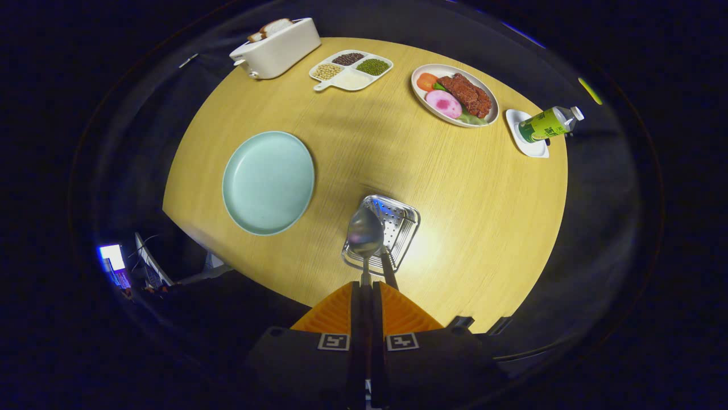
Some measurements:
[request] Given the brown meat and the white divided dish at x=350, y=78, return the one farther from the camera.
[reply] The white divided dish.
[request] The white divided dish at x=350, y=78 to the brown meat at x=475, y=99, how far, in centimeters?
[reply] 25.9 cm.
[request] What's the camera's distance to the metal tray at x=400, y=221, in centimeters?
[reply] 29.6 cm.
